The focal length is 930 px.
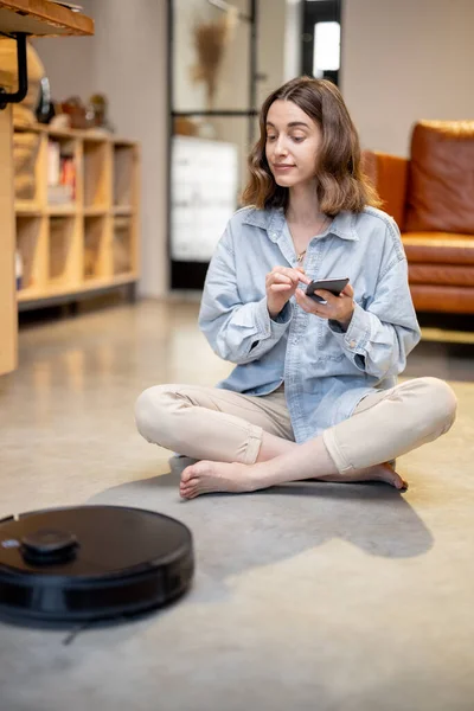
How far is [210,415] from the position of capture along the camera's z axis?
1812 mm

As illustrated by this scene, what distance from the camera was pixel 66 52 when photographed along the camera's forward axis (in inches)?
214

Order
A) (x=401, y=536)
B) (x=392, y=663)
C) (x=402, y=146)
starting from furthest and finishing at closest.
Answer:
(x=402, y=146)
(x=401, y=536)
(x=392, y=663)

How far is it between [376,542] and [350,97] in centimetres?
396

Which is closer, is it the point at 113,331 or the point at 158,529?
the point at 158,529

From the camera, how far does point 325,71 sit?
527cm

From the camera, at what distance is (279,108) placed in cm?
183

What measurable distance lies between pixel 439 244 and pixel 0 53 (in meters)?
1.63

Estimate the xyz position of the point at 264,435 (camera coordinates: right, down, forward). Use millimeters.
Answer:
(55, 159, 1849)

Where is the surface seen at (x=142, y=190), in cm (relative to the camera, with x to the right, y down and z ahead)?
(-58, -102, 570)

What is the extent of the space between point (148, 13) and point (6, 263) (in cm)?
302

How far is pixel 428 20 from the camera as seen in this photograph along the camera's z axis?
16.2 ft

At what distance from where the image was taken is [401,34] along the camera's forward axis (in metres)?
5.01

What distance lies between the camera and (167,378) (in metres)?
3.11

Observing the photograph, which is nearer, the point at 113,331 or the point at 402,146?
the point at 113,331

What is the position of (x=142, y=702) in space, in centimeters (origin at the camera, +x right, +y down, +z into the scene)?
(-11, 39, 105)

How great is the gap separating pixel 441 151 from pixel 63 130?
175 cm

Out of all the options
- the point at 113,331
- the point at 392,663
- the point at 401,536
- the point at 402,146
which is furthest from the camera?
the point at 402,146

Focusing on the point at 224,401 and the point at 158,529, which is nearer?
the point at 158,529

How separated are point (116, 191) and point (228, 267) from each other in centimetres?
357

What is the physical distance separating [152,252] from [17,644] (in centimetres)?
464

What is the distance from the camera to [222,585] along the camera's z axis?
1.39 m

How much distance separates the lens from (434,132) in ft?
13.6
